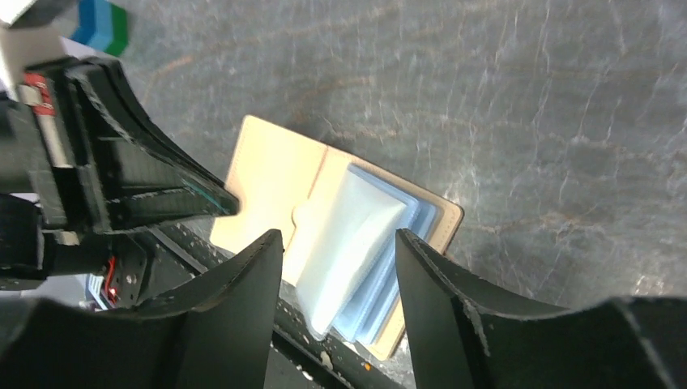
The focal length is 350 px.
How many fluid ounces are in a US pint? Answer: There are 16 US fluid ounces in a US pint.
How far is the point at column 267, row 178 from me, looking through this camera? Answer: 0.244 m
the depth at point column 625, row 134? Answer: 0.156 m
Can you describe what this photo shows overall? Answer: A light tan, wood-like object with white and blue sheet-like pieces on it lies on a dark grey surface with pale veins. Black gripper fingers come in from the bottom, and more black robotic hardware reaches in from the left. A small part of a blue and green object shows near the top left corner.
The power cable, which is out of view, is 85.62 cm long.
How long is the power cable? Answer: The power cable is 85.62 cm long.
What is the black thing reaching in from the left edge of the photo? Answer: Part of a robot arm or gripper
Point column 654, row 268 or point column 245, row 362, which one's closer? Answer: point column 245, row 362
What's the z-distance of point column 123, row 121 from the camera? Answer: 0.198 m
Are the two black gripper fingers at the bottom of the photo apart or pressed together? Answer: They are apart, with a gap between them.
